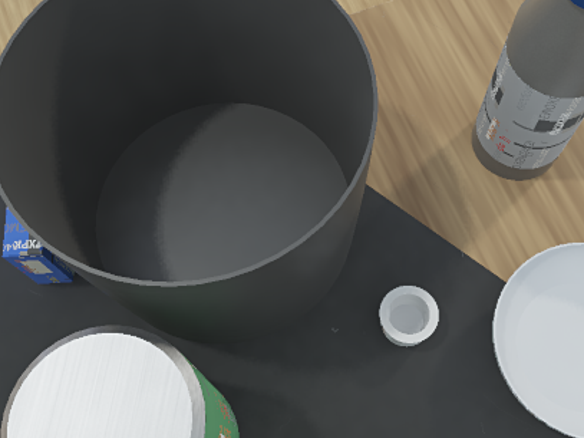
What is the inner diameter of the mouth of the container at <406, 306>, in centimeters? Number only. 2.2
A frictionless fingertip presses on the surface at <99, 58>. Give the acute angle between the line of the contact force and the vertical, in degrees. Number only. 87
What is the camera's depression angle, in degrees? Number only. 67
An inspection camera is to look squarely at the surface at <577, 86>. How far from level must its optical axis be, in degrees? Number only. 1
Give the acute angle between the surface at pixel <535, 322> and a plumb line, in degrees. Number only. 90
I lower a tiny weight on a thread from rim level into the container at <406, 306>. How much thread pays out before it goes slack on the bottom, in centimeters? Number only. 1.4
